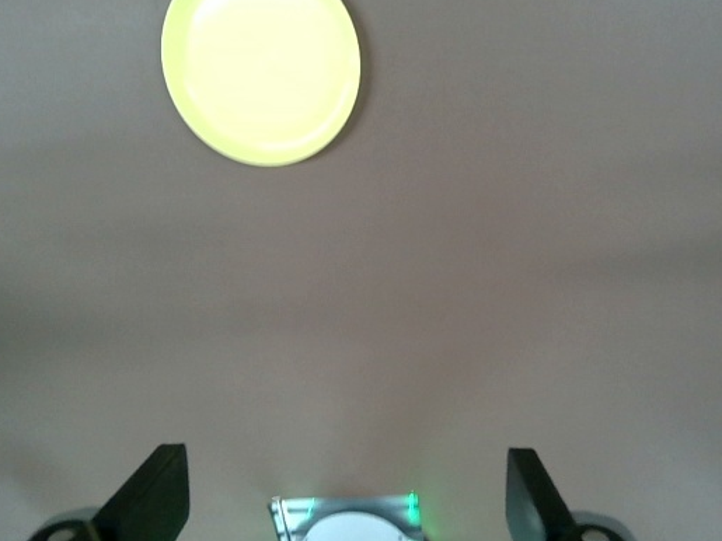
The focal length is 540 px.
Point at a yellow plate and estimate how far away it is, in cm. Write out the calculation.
Pixel: (260, 38)
Endpoints: (161, 57), (359, 57)
Size in the image = 359 - 161 = 198 px
Real size ≈ 18.5 cm
Distance from the camera = focal length * real size / size in the image = 540 * 18.5 / 198 = 50.5 cm
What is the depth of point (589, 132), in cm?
51.4
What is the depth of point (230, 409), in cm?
66.3
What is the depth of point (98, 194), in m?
0.571
